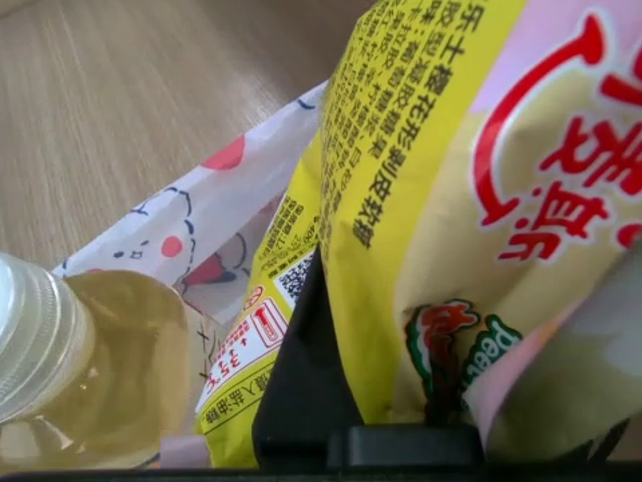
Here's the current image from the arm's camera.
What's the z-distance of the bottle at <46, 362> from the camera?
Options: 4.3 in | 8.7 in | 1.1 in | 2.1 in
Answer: 4.3 in
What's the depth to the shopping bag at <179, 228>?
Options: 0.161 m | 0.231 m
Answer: 0.231 m
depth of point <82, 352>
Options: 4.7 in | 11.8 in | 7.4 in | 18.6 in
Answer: 4.7 in
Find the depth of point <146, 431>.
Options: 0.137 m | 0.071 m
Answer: 0.137 m
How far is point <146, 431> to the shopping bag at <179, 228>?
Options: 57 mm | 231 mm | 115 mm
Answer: 115 mm
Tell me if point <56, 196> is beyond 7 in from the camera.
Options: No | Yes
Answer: Yes
